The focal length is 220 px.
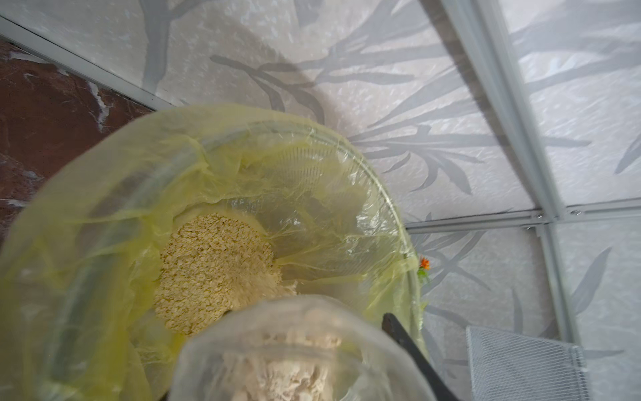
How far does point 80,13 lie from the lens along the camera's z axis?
0.26 m

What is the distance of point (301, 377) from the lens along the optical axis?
0.210 ft

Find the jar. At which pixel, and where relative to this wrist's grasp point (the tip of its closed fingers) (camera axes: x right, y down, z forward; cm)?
(298,351), offset (-0.7, -0.2, -1.9)

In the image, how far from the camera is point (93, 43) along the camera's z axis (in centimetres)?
29.9

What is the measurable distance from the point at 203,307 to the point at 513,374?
699 mm

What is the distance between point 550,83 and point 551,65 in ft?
0.09

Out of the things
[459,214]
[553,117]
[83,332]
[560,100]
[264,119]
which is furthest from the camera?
[459,214]

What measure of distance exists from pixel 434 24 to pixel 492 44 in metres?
0.06

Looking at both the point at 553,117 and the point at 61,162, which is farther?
the point at 553,117

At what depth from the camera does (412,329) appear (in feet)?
0.71

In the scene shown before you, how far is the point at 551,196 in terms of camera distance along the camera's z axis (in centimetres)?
44.4

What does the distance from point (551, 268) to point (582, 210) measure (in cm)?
14.1

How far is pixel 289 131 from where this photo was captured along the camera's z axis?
0.537ft

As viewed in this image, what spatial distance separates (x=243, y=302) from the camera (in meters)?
0.35

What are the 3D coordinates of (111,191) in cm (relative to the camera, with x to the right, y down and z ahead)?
(-8.0, -0.3, 8.6)

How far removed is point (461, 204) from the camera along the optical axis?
0.62 m

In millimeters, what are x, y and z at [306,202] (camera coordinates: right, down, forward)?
(-16, 4, 279)

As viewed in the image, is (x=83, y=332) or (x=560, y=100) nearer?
(x=83, y=332)
